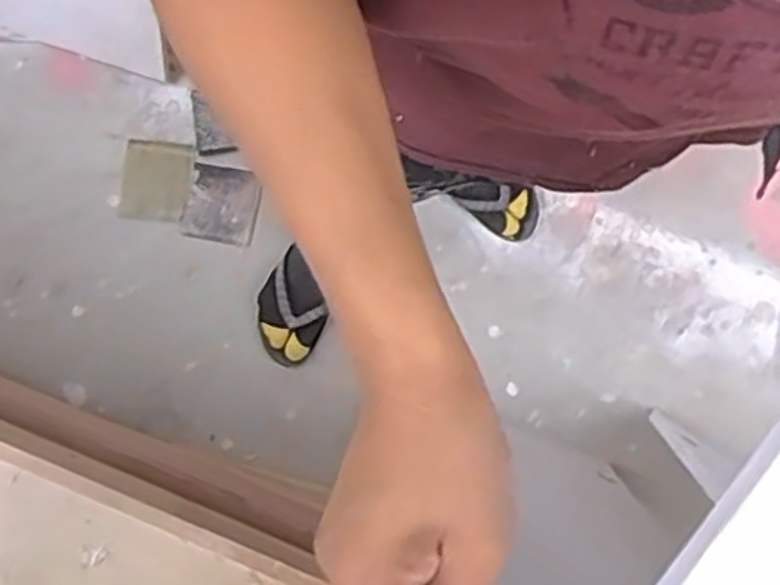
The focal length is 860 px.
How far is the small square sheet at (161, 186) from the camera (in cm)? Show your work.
Edges: (161, 141), (152, 221)
True span ≈ 13.4 cm
Span in the image = sqrt((161 - 152)^2 + (221 - 141)^2) = 81 px
Distance = focal length * true span / span in the image = 860 * 13.4 / 81 = 142.3 cm
